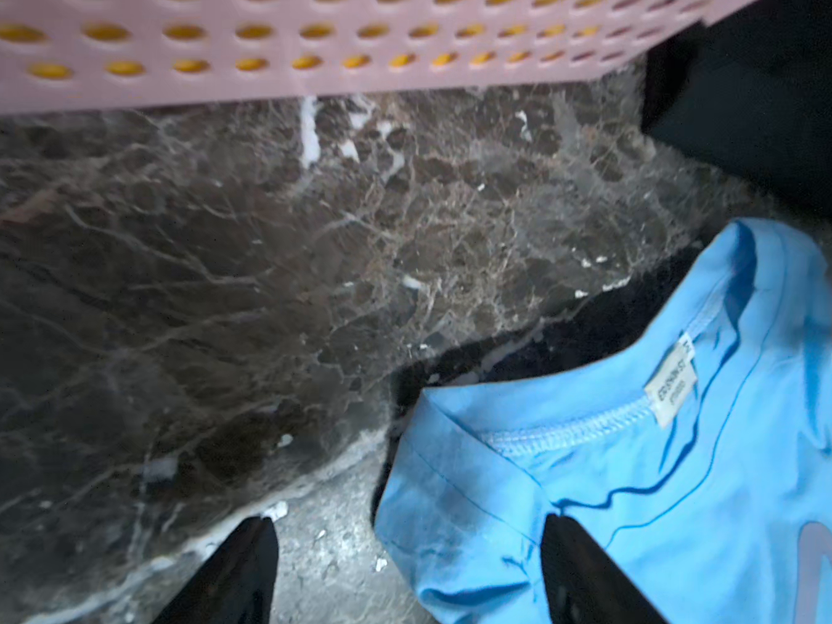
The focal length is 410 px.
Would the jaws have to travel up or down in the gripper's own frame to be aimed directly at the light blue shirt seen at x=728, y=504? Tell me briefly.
Move down.
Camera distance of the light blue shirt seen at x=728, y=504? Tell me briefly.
It's roughly 18.5 centimetres from the lens.
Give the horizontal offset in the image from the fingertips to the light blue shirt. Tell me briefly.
14.3 centimetres to the right.
